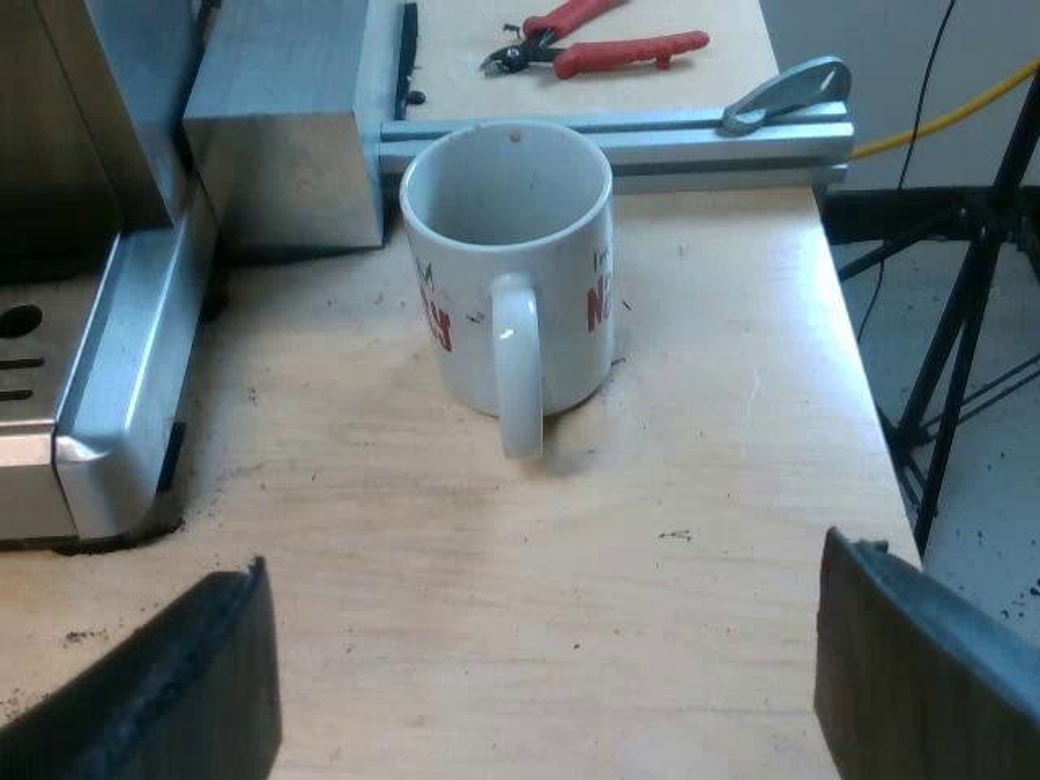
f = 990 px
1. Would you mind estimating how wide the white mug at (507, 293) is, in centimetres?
8 centimetres.
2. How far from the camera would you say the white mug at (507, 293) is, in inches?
14 inches.
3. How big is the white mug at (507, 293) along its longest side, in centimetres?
14 centimetres.
